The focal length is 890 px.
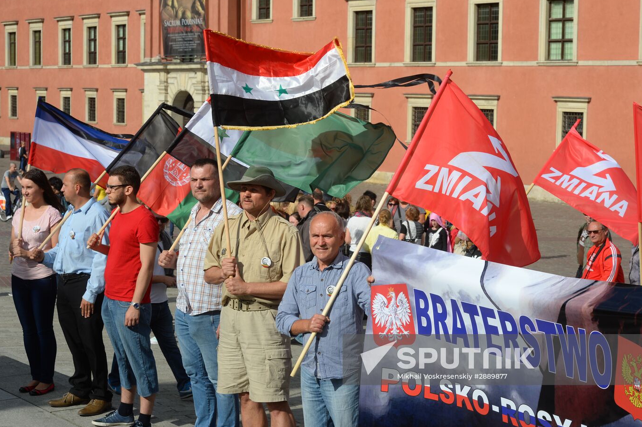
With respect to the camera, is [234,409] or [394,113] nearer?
[234,409]

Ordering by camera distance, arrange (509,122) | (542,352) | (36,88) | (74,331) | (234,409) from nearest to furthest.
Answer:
(542,352) → (234,409) → (74,331) → (509,122) → (36,88)

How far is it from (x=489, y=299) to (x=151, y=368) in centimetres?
266

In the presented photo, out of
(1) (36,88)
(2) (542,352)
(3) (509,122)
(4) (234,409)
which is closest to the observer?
(2) (542,352)

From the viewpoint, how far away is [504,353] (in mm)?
4222

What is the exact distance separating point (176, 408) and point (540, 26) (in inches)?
1000

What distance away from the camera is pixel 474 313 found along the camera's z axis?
14.2ft

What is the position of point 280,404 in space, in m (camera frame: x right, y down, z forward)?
(-0.24, 1.11, 5.18)

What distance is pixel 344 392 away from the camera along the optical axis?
472 centimetres

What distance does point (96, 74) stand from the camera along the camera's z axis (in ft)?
158

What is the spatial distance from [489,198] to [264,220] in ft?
4.35

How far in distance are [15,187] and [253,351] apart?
58.8 ft

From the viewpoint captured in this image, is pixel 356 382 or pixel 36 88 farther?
pixel 36 88

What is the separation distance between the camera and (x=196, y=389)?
5.79 meters

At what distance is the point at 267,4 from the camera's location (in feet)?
128

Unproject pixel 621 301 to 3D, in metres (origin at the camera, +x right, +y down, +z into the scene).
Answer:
(1.27, 0.37, 3.78)

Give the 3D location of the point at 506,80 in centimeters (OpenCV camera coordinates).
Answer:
(637, -459, 3069)

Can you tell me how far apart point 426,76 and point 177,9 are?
36756 millimetres

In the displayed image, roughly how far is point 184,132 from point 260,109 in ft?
5.05

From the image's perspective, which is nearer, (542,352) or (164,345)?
(542,352)

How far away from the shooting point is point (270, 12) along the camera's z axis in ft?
126

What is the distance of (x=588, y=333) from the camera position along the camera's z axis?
3882mm

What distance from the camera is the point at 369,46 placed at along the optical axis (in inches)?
1381
